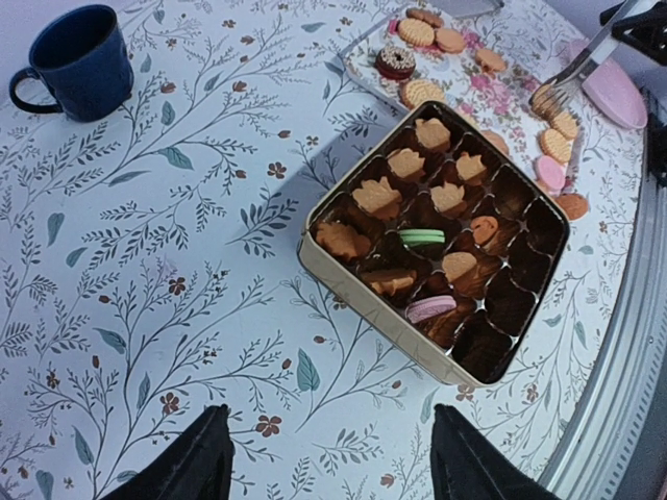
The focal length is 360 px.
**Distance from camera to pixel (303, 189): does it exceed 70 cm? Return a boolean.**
false

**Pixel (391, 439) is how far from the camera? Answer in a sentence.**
From where the picture was taken, pixel (391, 439) is about 24.8 cm away.

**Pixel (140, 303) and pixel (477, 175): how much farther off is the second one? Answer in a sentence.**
The depth offset of pixel (477, 175) relative to pixel (140, 303) is 4.0 cm.

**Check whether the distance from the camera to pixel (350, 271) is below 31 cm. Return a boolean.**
true

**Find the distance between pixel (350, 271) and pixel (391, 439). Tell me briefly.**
The distance separating pixel (350, 271) and pixel (391, 439) is roughly 13.9 cm.

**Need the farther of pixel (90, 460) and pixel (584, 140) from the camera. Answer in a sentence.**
Between pixel (90, 460) and pixel (584, 140), the object deeper in the scene is pixel (584, 140).

